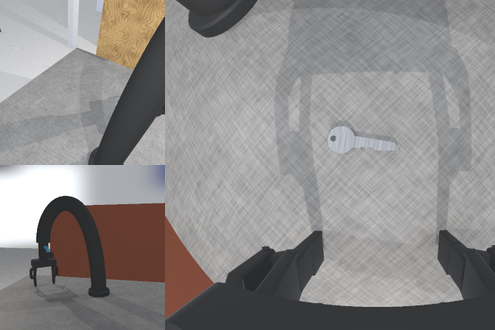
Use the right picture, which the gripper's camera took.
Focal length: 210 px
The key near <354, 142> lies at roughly 14.0 cm from the camera.
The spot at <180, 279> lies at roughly 37.6 cm from the camera.
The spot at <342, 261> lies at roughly 14.9 cm from the camera.
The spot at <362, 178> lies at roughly 14.3 cm from the camera.
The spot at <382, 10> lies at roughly 13.4 cm from the camera.
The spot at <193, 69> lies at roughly 17.7 cm from the camera.
